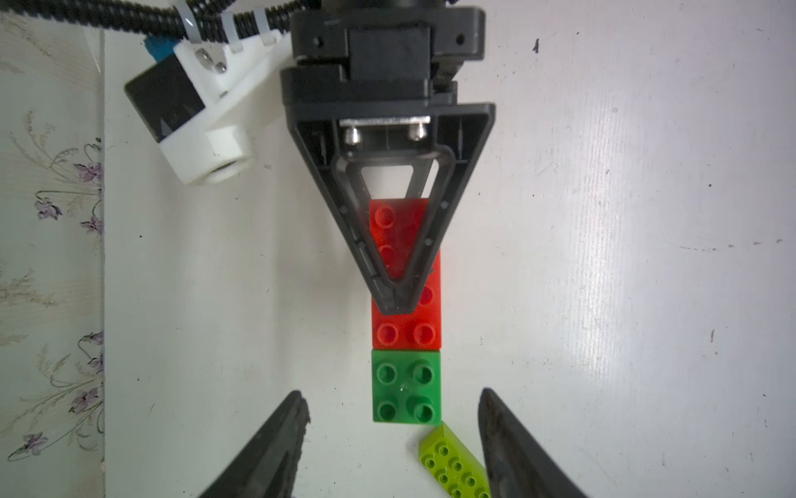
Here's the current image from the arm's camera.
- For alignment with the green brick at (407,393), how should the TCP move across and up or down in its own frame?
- It's 0.6 cm to the right and 2.2 cm down.
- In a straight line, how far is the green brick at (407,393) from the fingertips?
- That's about 3.0 cm.
